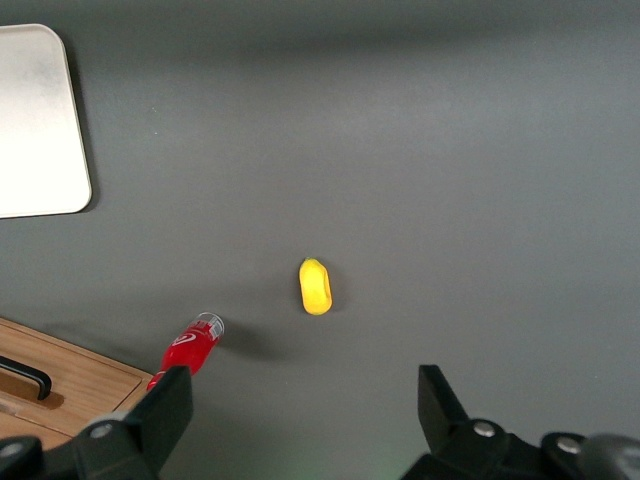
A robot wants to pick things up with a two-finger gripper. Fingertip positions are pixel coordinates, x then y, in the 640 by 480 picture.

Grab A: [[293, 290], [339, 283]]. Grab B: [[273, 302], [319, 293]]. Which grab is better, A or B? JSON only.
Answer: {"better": "A", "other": "finger_hits_object"}

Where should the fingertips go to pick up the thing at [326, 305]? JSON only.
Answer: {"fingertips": [[296, 287], [335, 282]]}

